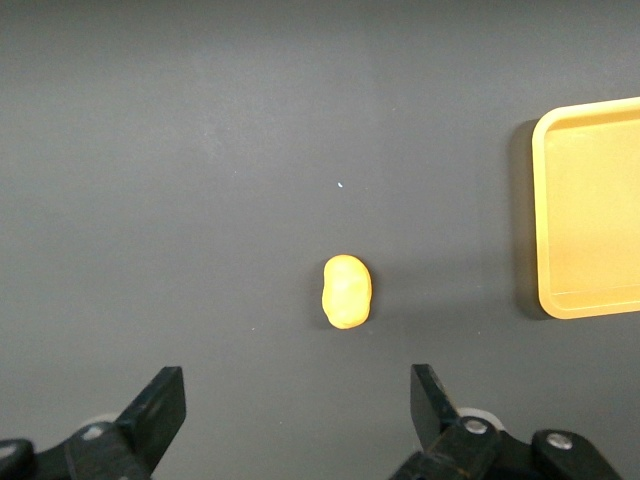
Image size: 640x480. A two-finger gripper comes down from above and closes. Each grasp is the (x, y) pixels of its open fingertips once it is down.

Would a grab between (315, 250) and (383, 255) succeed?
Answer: No

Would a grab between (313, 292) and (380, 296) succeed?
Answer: Yes

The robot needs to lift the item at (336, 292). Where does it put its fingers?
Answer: [[316, 289], [378, 289]]

